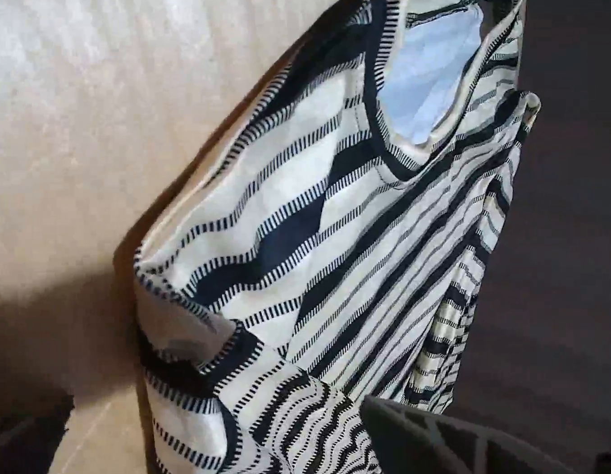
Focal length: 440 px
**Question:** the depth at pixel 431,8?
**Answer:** Approx. 22.5 cm.

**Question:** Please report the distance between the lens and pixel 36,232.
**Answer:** Approx. 9.0 cm.

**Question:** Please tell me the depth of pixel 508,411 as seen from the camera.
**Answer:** Approx. 134.9 cm.

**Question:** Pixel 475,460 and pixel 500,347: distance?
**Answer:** Approx. 133.4 cm.

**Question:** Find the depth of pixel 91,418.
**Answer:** Approx. 11.6 cm.

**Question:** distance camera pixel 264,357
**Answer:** Approx. 16.1 cm.

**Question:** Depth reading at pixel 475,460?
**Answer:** Approx. 7.7 cm.

